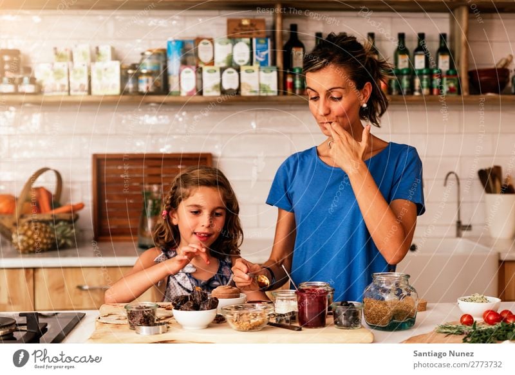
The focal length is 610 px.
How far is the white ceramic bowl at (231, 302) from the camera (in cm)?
105.5
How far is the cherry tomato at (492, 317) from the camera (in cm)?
101.8
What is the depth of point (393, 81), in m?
2.057
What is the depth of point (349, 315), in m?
0.968
